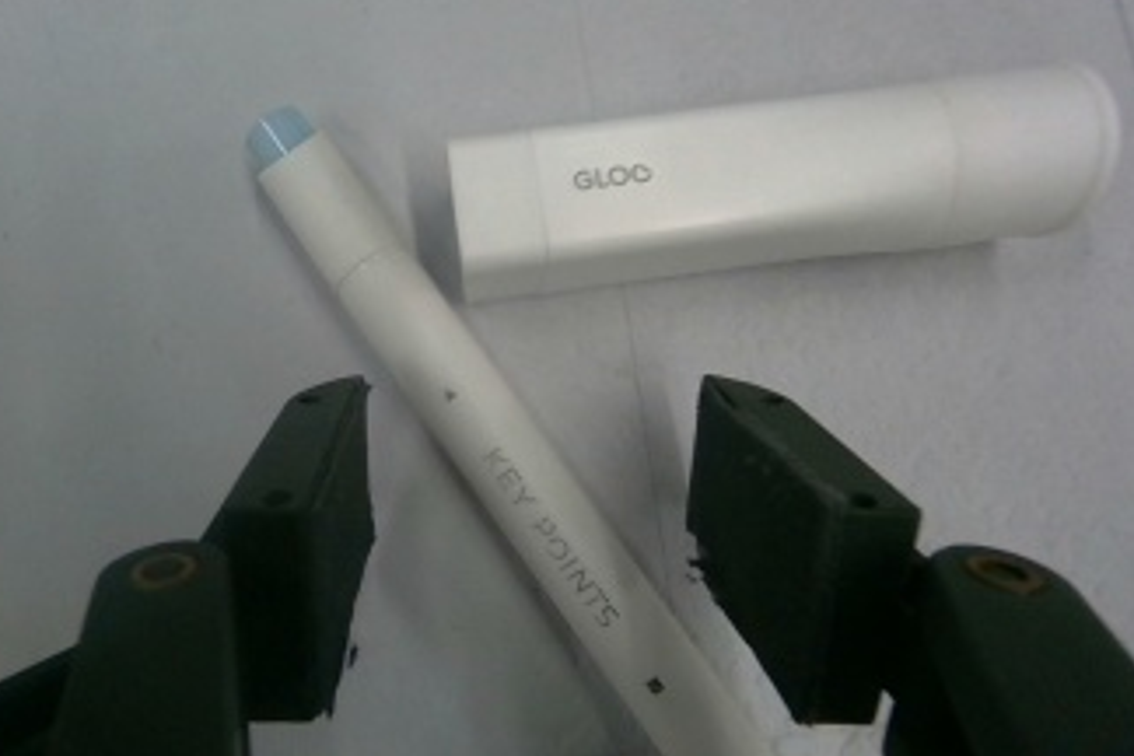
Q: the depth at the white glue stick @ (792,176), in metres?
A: Roughly 0.102m
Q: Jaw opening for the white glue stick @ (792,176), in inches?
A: Roughly 0.9in
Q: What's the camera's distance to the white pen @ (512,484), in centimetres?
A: Roughly 10.4cm
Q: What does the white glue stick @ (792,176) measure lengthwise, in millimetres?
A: Roughly 89mm
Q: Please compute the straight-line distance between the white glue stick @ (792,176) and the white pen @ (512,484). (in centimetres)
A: Roughly 5.6cm
